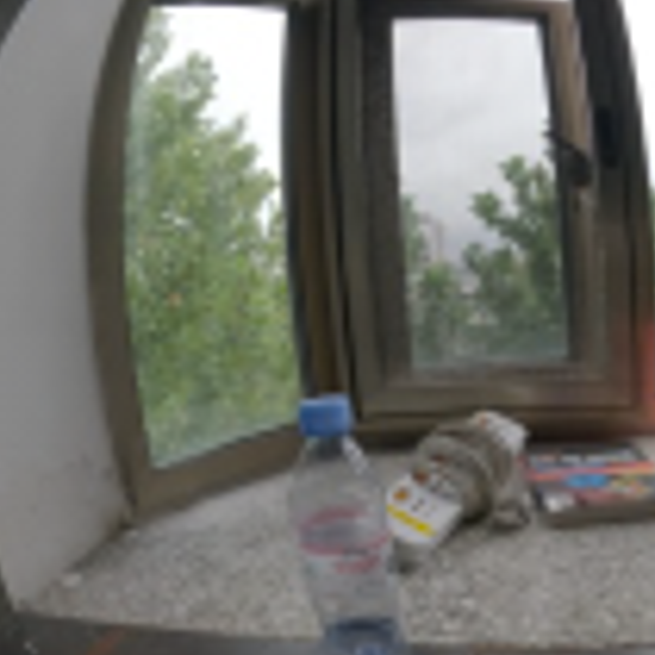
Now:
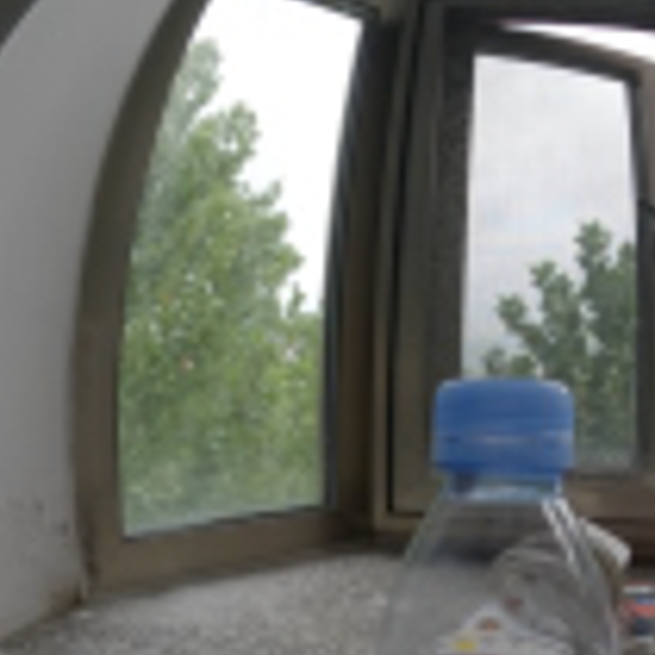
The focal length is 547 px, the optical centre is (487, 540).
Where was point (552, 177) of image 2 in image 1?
[467, 125]
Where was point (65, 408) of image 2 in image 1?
[96, 384]
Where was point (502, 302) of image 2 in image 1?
[439, 231]
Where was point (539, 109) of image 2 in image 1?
[452, 65]
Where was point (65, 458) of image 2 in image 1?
[102, 421]
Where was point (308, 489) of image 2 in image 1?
[294, 408]
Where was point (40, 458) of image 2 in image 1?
[83, 425]
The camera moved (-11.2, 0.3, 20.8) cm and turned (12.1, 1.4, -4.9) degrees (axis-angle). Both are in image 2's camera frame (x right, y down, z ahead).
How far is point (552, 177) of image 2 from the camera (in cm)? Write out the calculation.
In image 1: (467, 125)
Lens distortion: too large to triangulate
Estimated depth ≈ 79.6 cm
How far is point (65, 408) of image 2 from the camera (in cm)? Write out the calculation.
In image 1: (96, 384)
Lens distortion: too large to triangulate
Estimated depth ≈ 49.9 cm
